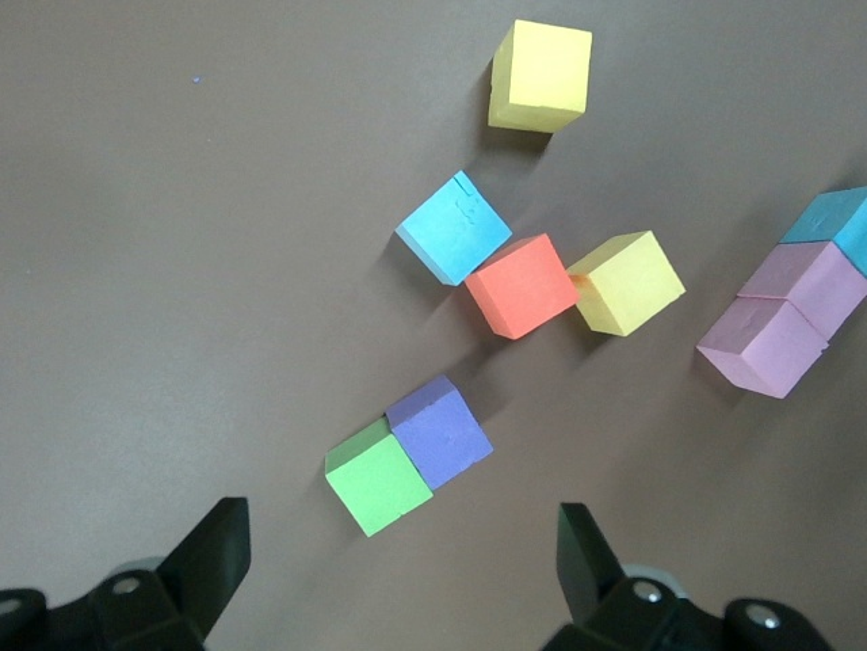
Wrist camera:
To make space for a caption beside the purple cube located at (810, 274), away from the purple block located at (435, 426), should the image be padded on the left or right edge? Answer in JSON.
Answer:
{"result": "right"}
If a vertical line is drawn on the image halfway between the purple block located at (435, 426) and the purple cube located at (810, 274), is the purple block located at (435, 426) to its left or right? Answer in JSON.
Answer:
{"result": "left"}
If you ran np.fliplr on the photo, which side would the yellow block located at (625, 281) appear on, left or right? Answer in JSON.
Answer:
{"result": "left"}
Moving your eyes upward from the bottom of the picture, which do you hit first: the green cube located at (371, 474) or the yellow block located at (625, 281)? Answer in JSON.
Answer:
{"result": "the green cube"}
Suppose the green cube located at (371, 474) gets packed so it sits right over the yellow cube located at (539, 75). In the photo, does the green cube located at (371, 474) move right or left? Answer in JSON.
Answer:
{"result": "right"}
Of the gripper's left or right sides in the wrist camera view, which one has the yellow block located at (625, 281)? Answer in JSON.
Answer:
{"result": "right"}
